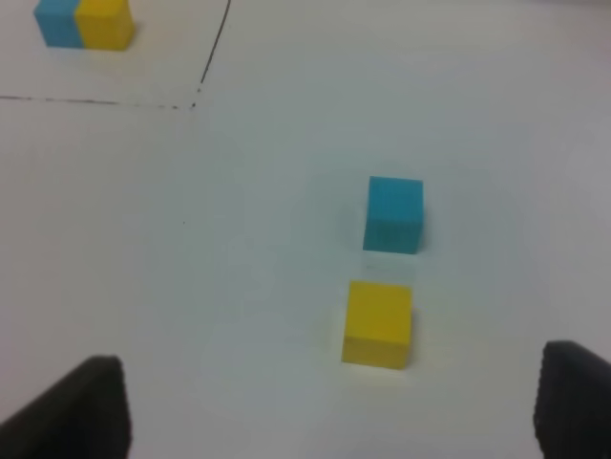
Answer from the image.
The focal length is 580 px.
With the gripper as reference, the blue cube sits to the right.
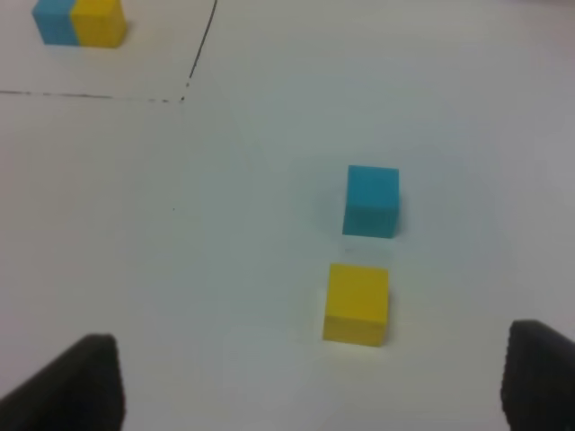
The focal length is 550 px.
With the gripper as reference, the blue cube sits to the right.
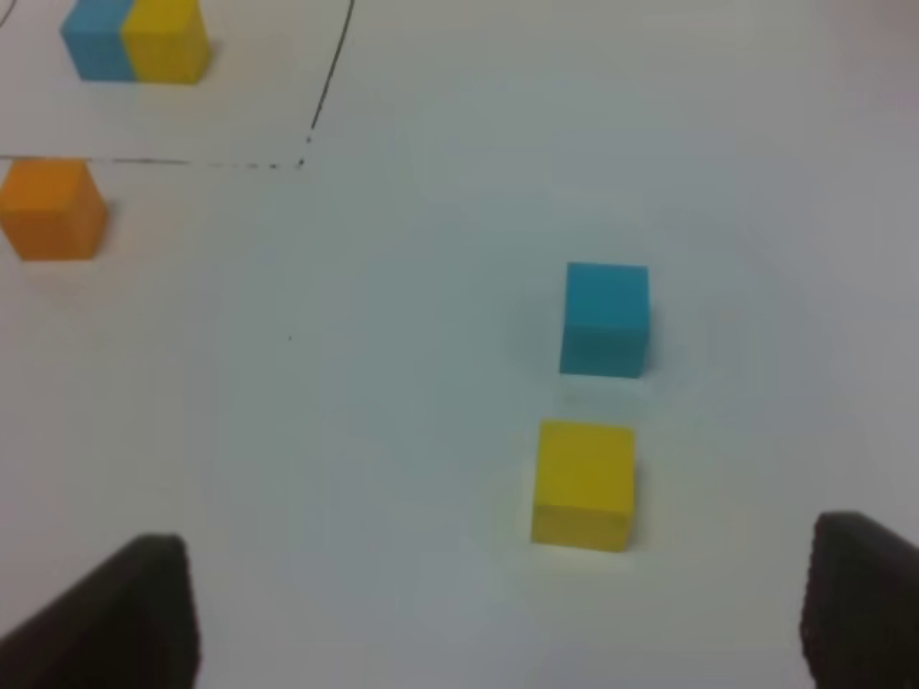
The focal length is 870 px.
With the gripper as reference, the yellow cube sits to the right.
